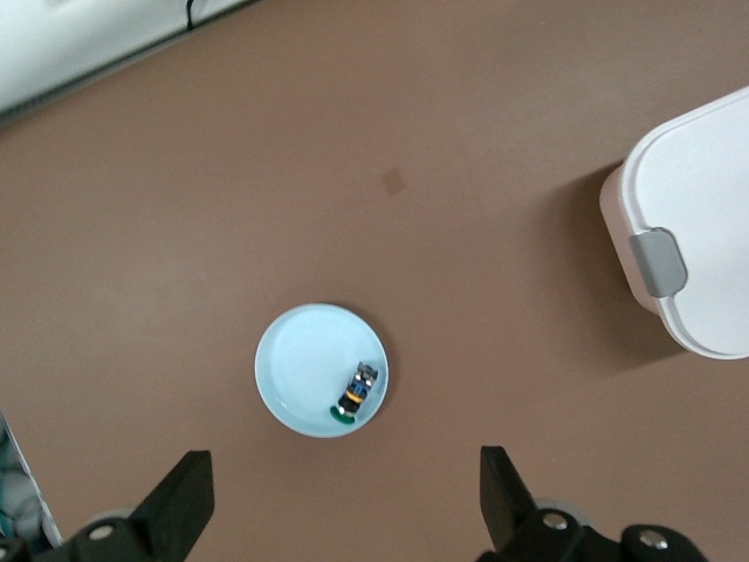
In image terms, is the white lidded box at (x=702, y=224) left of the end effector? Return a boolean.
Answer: false
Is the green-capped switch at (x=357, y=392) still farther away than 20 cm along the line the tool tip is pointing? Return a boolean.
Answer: true
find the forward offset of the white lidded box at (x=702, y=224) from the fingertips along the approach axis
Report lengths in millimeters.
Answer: Something like 265 mm.
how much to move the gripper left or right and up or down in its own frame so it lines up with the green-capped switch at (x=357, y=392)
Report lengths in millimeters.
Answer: Move the gripper 17 mm left and 114 mm down.
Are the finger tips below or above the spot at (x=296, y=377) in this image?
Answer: The finger tips appear below the spot at (x=296, y=377) in the image.
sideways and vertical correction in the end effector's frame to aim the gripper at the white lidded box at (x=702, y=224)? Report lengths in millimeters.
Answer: To center the white lidded box at (x=702, y=224) on the tool axis, the gripper moves 313 mm right and 97 mm up.
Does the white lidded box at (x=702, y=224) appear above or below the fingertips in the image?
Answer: The white lidded box at (x=702, y=224) appears above the fingertips in the image.
